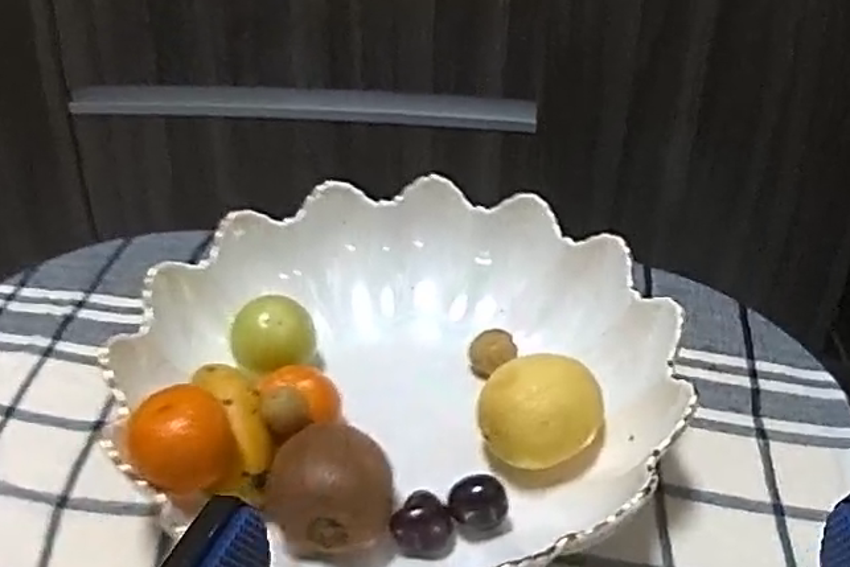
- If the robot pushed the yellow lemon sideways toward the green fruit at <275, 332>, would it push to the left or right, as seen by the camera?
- Left.
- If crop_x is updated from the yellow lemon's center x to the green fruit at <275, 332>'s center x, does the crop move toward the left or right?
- Left.
